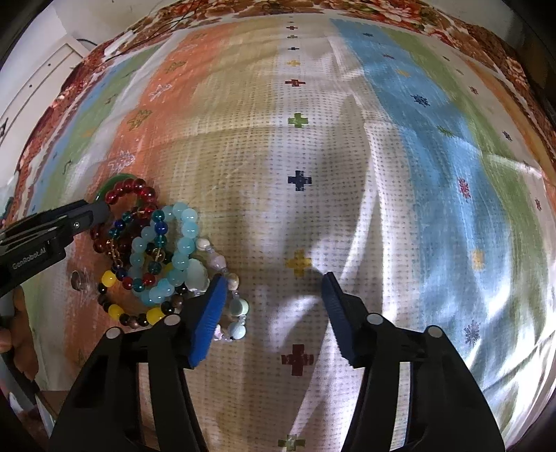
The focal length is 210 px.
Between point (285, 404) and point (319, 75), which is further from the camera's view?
point (319, 75)

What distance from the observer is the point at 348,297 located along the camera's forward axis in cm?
9.1

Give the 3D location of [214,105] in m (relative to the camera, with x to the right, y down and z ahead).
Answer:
(-0.063, -0.124, 0.184)

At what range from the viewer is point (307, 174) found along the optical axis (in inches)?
5.62

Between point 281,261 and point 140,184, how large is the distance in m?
0.132

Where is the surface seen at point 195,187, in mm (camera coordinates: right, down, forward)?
(-62, -30, 152)

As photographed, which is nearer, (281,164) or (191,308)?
(191,308)

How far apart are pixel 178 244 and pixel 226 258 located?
0.034 metres

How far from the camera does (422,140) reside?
141 millimetres

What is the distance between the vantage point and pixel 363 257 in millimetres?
119

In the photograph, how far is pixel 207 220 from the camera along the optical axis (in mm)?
141

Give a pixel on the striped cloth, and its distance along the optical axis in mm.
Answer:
[347,173], 138 mm

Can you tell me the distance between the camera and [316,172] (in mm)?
142

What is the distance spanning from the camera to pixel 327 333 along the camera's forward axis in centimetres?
10.7

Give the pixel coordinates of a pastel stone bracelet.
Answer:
[236,306]

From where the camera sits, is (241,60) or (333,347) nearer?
(333,347)

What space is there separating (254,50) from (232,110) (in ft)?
0.506

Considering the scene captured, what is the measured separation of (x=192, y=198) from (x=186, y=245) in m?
0.039

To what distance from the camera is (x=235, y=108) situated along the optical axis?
0.177m
